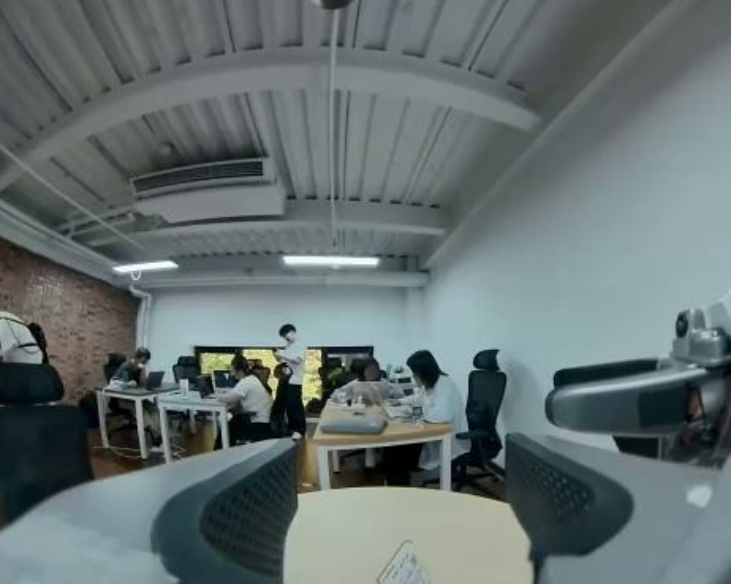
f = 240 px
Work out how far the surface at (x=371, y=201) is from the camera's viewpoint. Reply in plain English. 8.9 ft or so.
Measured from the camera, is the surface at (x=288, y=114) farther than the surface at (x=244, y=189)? nope
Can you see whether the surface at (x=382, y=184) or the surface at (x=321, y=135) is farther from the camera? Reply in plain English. That's the surface at (x=382, y=184).
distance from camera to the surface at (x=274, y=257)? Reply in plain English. About 13.0 ft.
